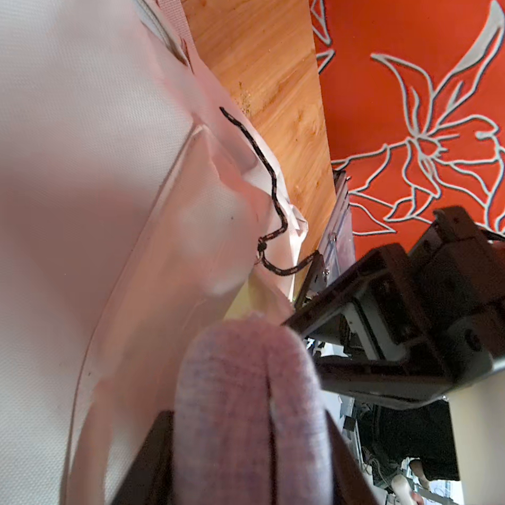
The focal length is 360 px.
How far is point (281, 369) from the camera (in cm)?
8.0
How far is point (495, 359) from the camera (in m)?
0.146
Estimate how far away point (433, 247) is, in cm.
19.0
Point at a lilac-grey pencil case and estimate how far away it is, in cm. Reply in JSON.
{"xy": [237, 359], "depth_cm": 8.1}
